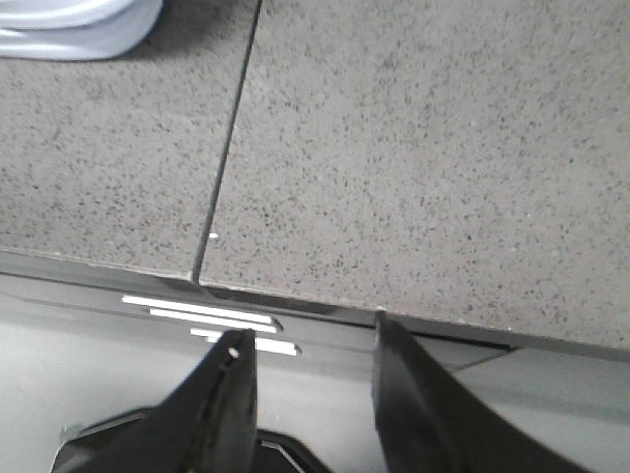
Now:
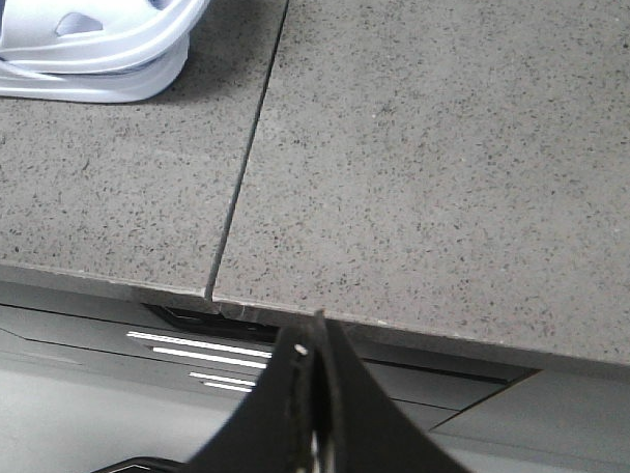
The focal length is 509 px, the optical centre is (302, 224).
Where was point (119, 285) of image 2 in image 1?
[99, 268]
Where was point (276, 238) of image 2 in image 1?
[266, 215]
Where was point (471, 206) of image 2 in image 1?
[481, 178]
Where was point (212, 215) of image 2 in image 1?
[197, 189]
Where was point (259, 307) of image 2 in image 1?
[250, 292]
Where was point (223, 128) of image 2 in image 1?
[205, 88]
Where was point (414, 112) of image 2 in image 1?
[420, 67]
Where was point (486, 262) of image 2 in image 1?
[496, 241]
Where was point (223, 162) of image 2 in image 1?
[206, 128]
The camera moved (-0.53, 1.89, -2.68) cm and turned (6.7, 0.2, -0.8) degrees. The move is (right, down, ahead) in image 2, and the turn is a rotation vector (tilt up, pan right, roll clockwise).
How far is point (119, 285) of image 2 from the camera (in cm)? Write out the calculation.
Same point in image 1: (99, 268)
Lens distortion: small
Corrected for the turn = (99, 268) rotated by (-6.7, -0.2, 0.8) degrees = (92, 326)
Parallax in y = 326 - 285 = 41 px
Pixels from centre = 326 - 224 = 102 px
Depth = (focal length · move down - pixels from centre · move ahead) / parallax = (509 · 1.89 - 102 · (-2.68)) / 41 = (962.01 - (-273.36)) / 41 = 1235.37 / 41 = 30.1 cm
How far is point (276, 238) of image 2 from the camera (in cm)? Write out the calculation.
Same point in image 1: (266, 215)
Lens distortion: small
Corrected for the turn = (266, 215) rotated by (-6.7, -0.2, 0.8) degrees = (264, 274)
Parallax in y = 274 - 238 = 36 px
Pixels from centre = 274 - 224 = 50 px
Depth = (focal length · move down - pixels from centre · move ahead) / parallax = (509 · 1.89 - 50 · (-2.68)) / 36 = (962.01 - (-134)) / 36 = 1096.01 / 36 = 30.4 cm
